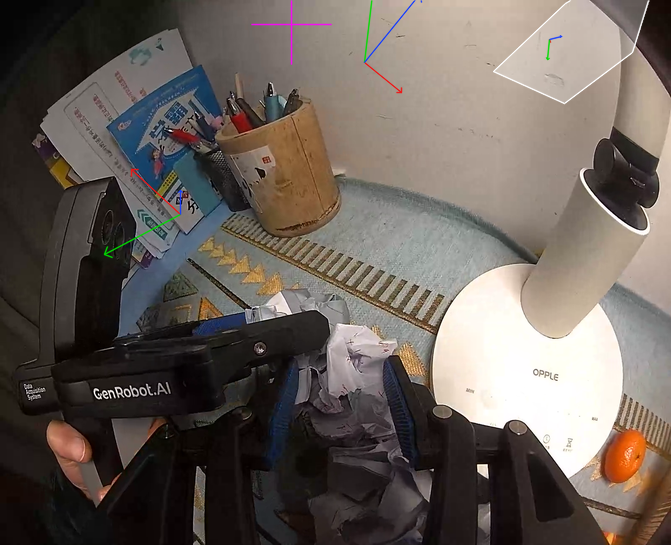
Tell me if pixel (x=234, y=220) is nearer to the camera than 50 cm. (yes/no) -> Yes
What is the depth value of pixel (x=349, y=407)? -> 12.7 cm
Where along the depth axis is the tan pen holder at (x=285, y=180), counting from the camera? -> 19.0 cm
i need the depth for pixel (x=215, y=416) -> 16.0 cm
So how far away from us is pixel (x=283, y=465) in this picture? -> 13.3 cm
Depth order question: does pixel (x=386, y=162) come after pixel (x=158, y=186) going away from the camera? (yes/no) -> No
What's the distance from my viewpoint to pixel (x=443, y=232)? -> 19.4 cm
